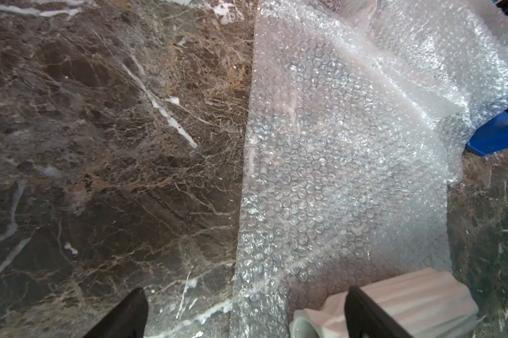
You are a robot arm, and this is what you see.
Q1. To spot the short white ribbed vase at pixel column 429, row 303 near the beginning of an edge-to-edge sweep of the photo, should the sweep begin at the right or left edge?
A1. Right.

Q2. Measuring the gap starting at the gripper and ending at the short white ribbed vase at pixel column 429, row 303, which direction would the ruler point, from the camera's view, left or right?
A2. Right.

